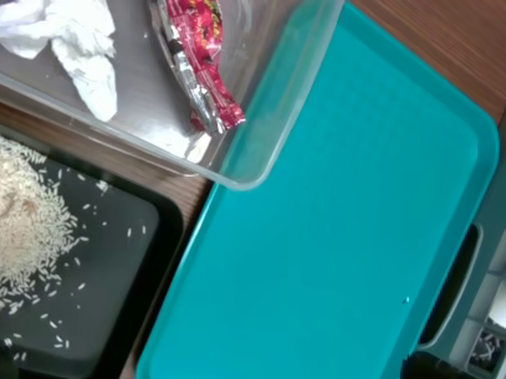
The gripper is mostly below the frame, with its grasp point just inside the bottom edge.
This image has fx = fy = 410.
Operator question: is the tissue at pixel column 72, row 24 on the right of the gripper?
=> no
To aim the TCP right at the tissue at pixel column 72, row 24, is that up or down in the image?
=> up
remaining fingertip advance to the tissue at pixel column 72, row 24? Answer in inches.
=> 8.4
